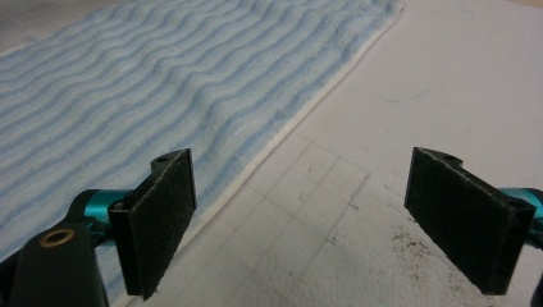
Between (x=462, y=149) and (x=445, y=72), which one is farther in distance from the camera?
(x=445, y=72)

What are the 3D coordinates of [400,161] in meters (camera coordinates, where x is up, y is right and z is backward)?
(-0.005, 0.076, -0.164)

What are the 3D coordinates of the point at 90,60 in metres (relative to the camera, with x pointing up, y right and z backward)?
(0.080, -0.157, -0.239)

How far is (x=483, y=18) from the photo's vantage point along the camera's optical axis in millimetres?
252

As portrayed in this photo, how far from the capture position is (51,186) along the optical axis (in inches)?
6.45

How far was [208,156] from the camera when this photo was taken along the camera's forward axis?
0.172 metres

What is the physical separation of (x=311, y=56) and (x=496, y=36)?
0.159 m

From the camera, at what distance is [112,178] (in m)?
0.165

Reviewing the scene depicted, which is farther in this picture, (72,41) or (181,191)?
(72,41)

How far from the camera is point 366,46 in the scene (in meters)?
0.234

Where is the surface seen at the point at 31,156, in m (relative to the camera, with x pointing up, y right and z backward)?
(-0.002, -0.155, -0.178)

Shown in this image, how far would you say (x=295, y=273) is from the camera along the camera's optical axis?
5.09 inches

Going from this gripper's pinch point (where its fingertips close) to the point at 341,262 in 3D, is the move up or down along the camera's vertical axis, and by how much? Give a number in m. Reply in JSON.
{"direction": "down", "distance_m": 0.045}

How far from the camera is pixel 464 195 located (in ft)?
0.243

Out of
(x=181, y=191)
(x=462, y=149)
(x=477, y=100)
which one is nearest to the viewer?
(x=181, y=191)

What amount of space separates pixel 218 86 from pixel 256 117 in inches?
1.78

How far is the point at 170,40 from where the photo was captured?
9.97 inches

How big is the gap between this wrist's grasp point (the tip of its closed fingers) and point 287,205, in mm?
43

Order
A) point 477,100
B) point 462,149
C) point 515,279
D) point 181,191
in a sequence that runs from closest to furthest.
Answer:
1. point 181,191
2. point 515,279
3. point 462,149
4. point 477,100

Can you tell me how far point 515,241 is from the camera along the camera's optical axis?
0.062 m

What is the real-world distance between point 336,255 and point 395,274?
2.7 cm

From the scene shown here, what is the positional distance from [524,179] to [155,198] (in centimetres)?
18.8

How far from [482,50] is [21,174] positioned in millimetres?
344

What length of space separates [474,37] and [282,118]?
18.8 cm

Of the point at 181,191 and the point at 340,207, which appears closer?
the point at 181,191

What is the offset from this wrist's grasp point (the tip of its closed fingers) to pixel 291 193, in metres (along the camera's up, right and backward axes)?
(-0.016, 0.002, -0.042)

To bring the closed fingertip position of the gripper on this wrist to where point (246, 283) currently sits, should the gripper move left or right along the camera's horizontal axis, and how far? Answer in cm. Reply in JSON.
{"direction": "left", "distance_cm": 2.0}
